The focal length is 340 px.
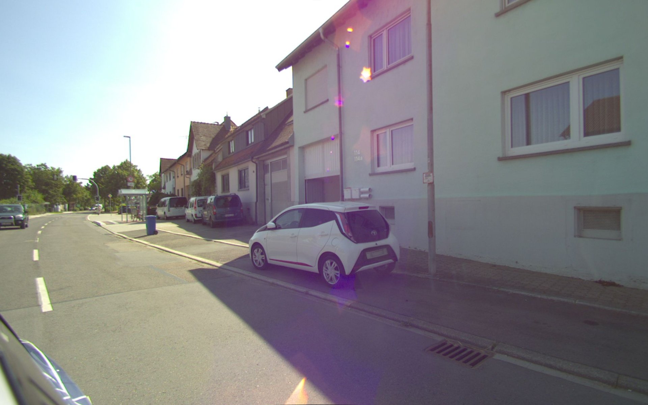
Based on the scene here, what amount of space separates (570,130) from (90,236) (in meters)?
16.7

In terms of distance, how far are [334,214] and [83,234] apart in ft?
49.7

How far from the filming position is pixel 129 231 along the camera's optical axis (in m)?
16.6

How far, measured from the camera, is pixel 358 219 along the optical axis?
5.84m

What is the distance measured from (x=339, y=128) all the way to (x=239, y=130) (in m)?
12.9

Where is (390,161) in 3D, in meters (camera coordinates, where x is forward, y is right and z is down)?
(9.83, 2.10, -1.14)

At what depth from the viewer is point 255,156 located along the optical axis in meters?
19.1

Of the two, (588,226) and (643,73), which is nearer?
(643,73)

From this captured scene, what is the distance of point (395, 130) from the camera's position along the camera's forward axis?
9.90 m

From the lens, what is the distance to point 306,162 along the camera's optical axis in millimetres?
14484

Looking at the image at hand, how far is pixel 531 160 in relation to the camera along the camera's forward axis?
21.0ft

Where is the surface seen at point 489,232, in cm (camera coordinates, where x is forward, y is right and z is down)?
(704, 356, 64)

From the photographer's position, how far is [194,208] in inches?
897

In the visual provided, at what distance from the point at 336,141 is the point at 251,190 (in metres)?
9.08

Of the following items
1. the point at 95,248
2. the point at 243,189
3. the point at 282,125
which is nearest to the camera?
the point at 95,248

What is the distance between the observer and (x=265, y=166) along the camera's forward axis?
62.2 ft

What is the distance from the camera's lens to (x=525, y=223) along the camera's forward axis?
649cm

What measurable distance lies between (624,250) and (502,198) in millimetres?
2089

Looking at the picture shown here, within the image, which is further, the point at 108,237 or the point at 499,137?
the point at 108,237

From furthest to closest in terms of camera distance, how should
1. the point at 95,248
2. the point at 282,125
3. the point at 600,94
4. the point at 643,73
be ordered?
the point at 282,125
the point at 95,248
the point at 600,94
the point at 643,73

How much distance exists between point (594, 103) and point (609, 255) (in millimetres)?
2577

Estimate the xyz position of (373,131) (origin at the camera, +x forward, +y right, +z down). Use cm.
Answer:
(1039, 169, -209)

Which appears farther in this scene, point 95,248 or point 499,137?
point 95,248
